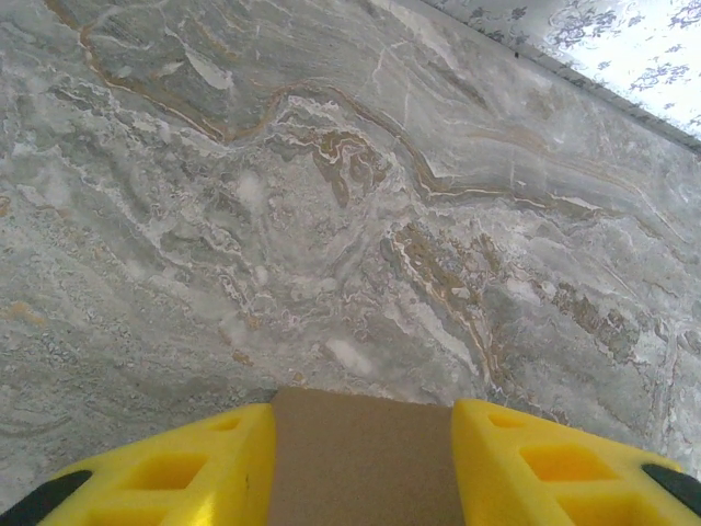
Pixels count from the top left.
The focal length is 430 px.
The estimated depth of the surface at (100, 431) from the camera is 19.0 centimeters.
Straight-line distance, the surface at (435, 265) to the surface at (100, 431): 21.1 centimeters.
The distance between the lens and the surface at (174, 15) is 23.2 centimeters.
In this image, the depth of the surface at (102, 52) is roughly 21.2 centimeters.
Of the surface at (435, 265) and the surface at (618, 159), the more remote from the camera is the surface at (618, 159).
The surface at (174, 15) and the surface at (102, 52) are 4.5 centimeters apart.
The scene depth at the surface at (123, 338) is 20.0 centimeters.
